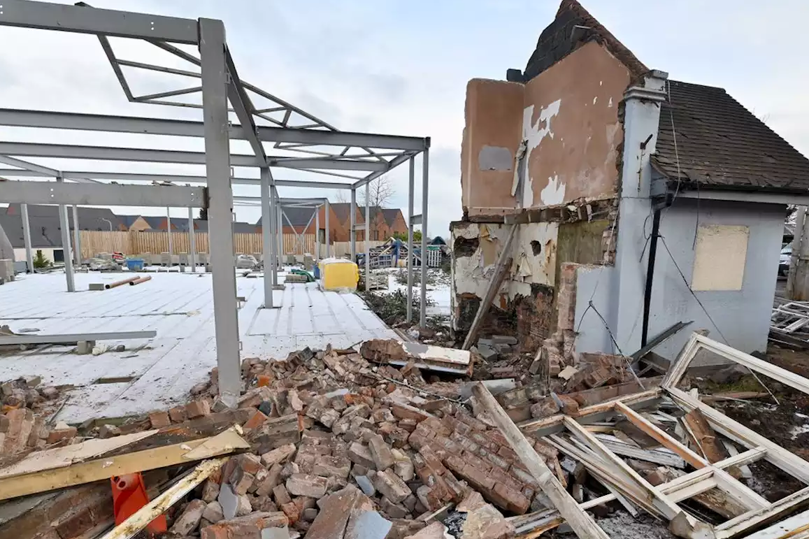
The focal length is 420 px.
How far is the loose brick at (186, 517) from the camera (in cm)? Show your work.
Edges: (201, 500), (178, 534)
True size ≈ 24.0 cm
Apparent size = √((201 - 178)² + (534 - 500)²) = 41 px
Depth = focal length × true size / apparent size = 420 × 24.0 / 41 = 245.9 cm
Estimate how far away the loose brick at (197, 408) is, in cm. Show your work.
Edges: (185, 411), (210, 405)
True size ≈ 20.3 cm
Apparent size = √((210 - 185)² + (411 - 405)²) = 26 px
Depth = focal length × true size / apparent size = 420 × 20.3 / 26 = 327.9 cm
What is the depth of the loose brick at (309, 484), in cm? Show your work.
Edges: (285, 482), (327, 488)
True size ≈ 27.0 cm
Apparent size = √((327 - 285)² + (488 - 482)²) = 42 px
Depth = focal length × true size / apparent size = 420 × 27.0 / 42 = 270.0 cm
